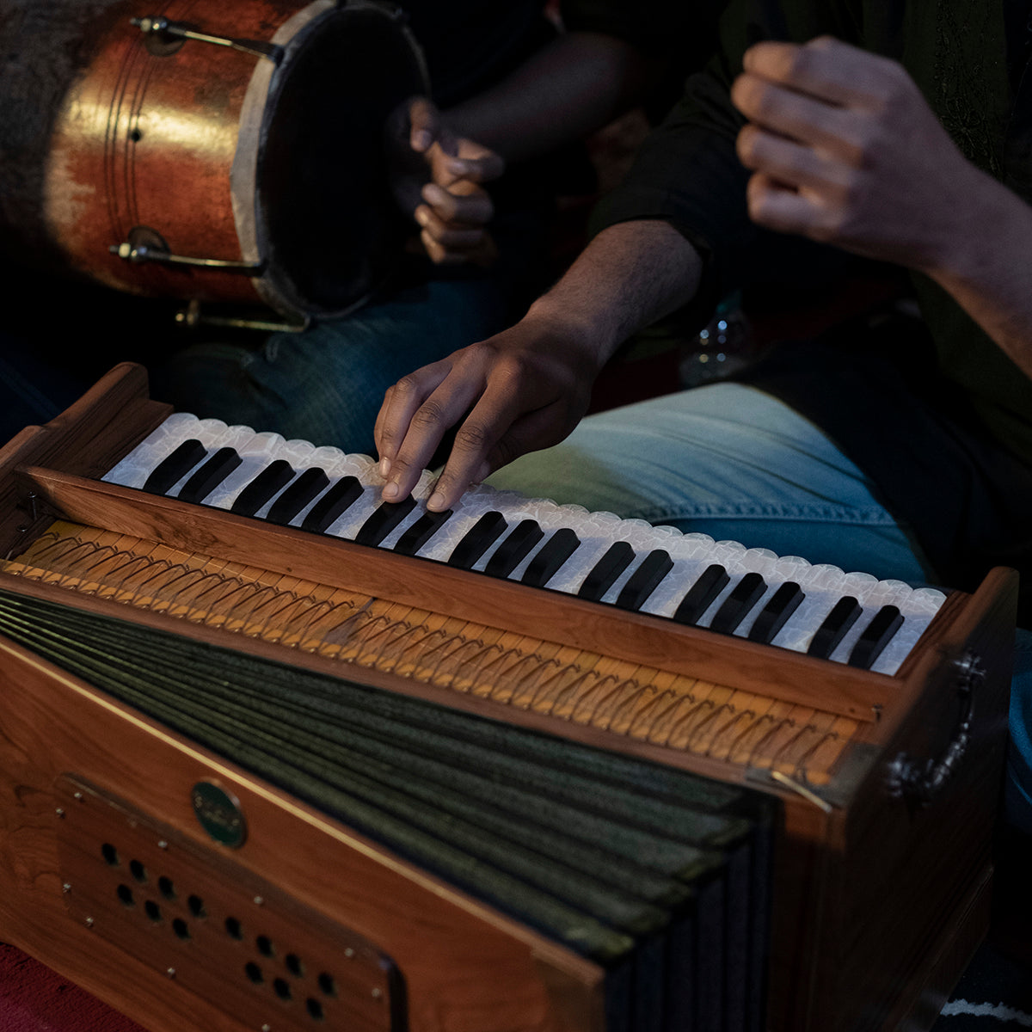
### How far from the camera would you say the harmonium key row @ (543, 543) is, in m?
roughly 0.990 metres

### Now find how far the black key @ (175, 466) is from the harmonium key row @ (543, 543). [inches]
roughly 8.9 inches

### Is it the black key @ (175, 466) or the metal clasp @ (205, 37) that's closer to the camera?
the black key

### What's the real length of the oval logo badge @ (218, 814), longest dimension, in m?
roughly 0.035 metres

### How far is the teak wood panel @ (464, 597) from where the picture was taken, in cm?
roughly 94.1 centimetres

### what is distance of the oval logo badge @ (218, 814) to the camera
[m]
roughly 0.861 metres

